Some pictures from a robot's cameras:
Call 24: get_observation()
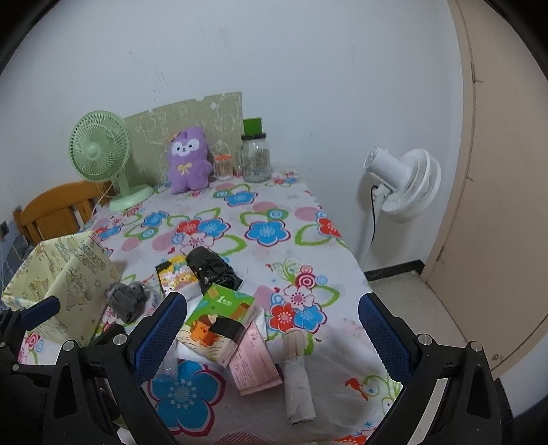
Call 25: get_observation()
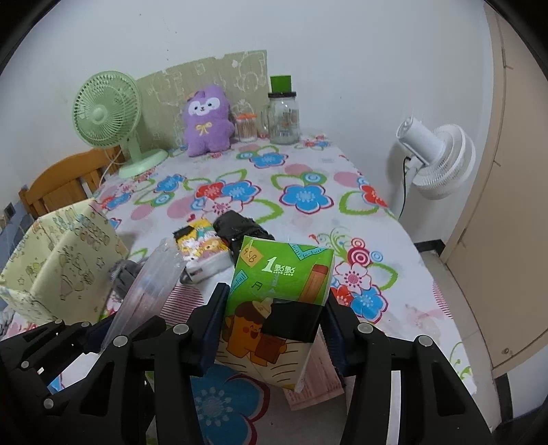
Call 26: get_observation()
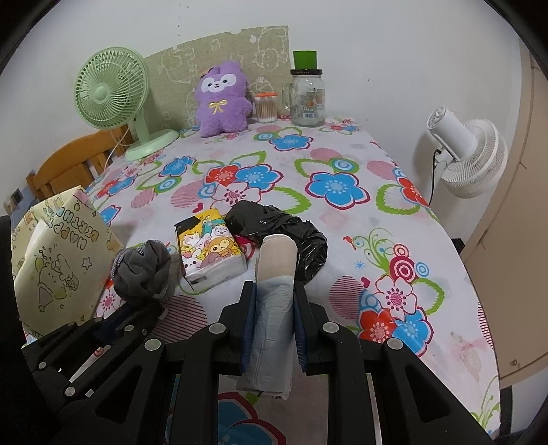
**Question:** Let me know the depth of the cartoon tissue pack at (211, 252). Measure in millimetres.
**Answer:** 166 millimeters.

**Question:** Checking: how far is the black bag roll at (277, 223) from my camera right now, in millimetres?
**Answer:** 173 millimeters.

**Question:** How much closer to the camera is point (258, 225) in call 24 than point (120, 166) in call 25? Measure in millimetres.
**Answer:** 198 millimeters.

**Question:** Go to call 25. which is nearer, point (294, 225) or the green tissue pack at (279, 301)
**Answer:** The green tissue pack at (279, 301).

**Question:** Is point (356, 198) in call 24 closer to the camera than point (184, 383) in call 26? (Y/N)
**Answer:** N.

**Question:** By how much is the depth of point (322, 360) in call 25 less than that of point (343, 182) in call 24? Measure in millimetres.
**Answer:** 665 millimeters.

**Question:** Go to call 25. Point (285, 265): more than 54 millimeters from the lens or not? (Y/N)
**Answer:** Y.

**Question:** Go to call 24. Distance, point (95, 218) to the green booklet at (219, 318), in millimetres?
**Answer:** 639 millimeters.

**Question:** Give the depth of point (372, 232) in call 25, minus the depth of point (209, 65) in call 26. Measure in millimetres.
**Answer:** -184 millimeters.

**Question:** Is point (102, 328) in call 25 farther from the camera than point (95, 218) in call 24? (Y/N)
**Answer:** N.

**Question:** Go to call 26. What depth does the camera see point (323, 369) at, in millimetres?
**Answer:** 64 millimeters.

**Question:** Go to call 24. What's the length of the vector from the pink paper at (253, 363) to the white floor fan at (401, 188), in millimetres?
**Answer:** 681 millimeters.

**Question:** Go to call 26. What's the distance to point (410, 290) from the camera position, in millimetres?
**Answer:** 146 millimeters.

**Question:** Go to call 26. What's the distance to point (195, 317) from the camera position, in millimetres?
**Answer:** 152 millimeters.

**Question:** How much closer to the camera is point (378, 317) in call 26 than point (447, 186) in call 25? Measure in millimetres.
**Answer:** 312 millimeters.

